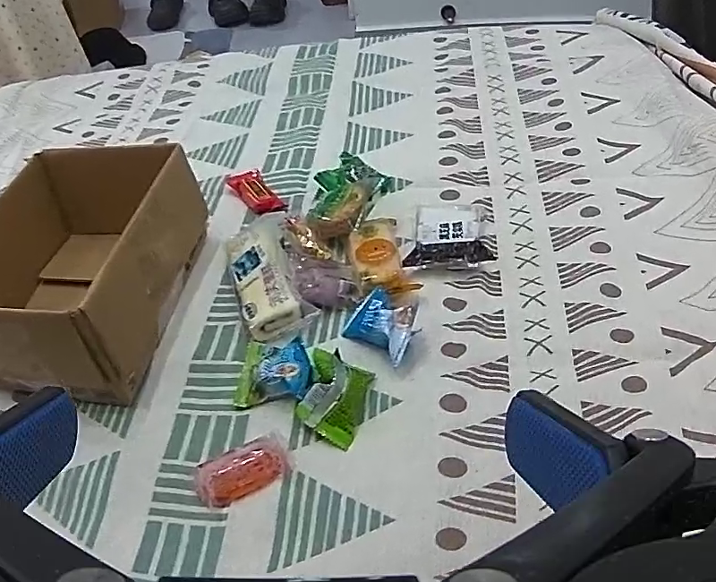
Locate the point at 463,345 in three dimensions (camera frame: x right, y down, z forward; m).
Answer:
(0.072, 0.037, 0.452)

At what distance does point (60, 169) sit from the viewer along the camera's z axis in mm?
536

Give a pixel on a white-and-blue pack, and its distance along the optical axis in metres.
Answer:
(262, 282), 0.481 metres

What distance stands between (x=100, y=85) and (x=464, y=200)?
0.569m

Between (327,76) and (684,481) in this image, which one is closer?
(684,481)

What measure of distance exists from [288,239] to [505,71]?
35.8cm

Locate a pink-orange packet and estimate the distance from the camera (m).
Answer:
[242, 468], 0.385 m

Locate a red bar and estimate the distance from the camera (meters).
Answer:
(258, 188), 0.598 meters

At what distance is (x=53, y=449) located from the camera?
11.4cm

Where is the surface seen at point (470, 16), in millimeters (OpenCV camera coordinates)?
(322, -744, 1712)

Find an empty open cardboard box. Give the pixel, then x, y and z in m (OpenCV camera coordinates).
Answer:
[72,270], at (-0.247, -0.015, 0.543)

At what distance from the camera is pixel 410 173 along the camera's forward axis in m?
0.609

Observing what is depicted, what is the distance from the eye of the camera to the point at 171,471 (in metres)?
0.408

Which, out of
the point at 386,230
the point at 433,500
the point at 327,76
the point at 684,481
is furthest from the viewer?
the point at 327,76

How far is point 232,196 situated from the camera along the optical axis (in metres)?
0.617

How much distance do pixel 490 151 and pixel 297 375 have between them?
313 mm

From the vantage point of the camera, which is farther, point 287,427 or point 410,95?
point 410,95

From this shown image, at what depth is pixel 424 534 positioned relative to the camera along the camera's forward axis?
364 millimetres

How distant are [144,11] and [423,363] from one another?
7.340 feet

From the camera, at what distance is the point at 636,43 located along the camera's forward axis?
0.724m

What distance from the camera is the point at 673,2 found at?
2.365 ft

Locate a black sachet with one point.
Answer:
[448, 239]
